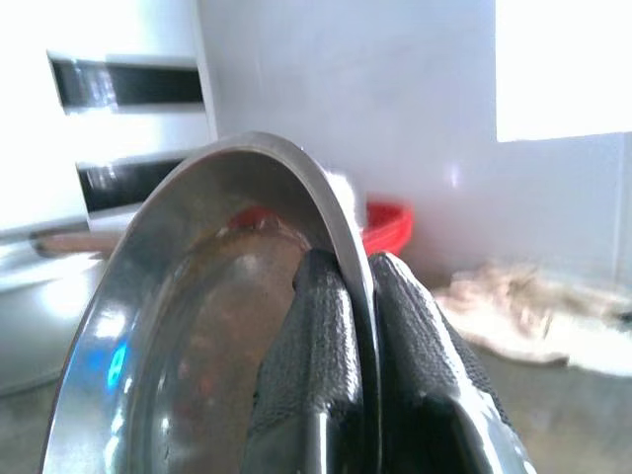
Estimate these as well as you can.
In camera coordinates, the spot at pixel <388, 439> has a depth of 6.5 cm.
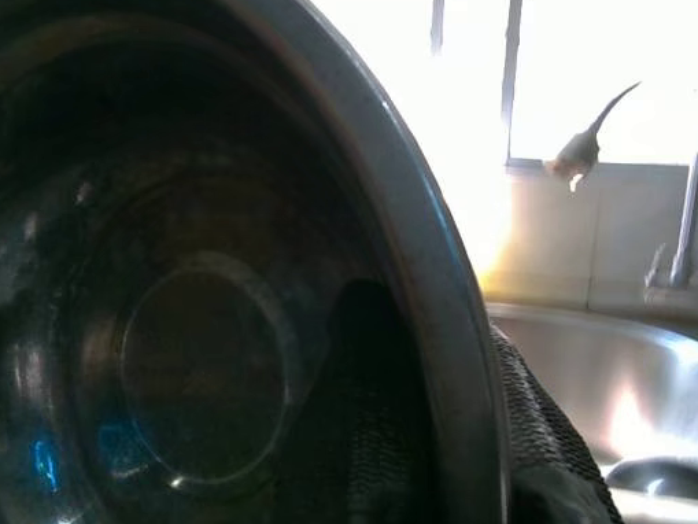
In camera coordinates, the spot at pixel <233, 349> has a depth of 12.4 cm.
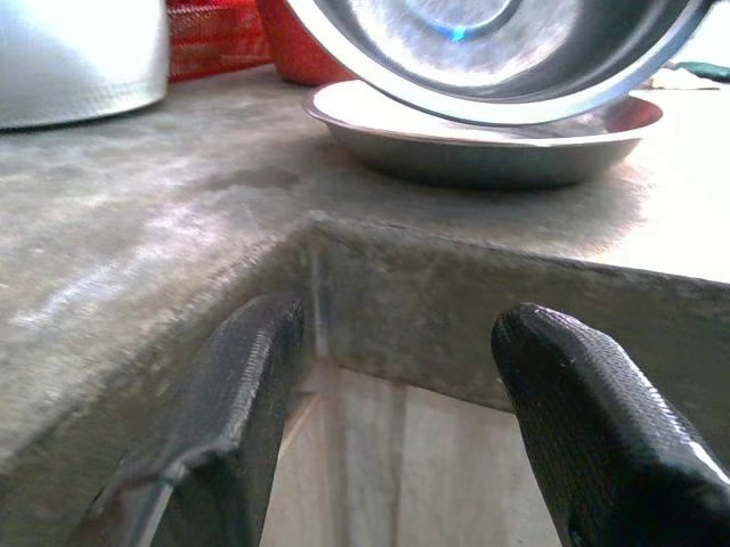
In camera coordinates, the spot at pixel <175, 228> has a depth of 17.8 cm.
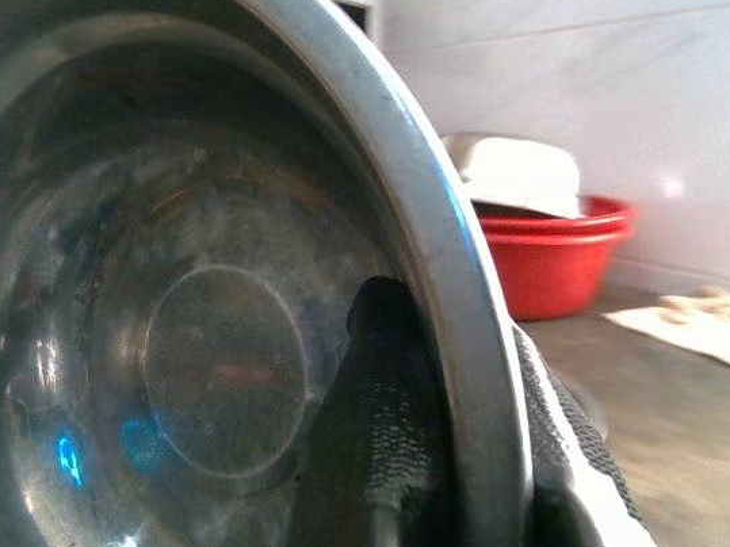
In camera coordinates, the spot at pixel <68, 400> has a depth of 13.8 cm.
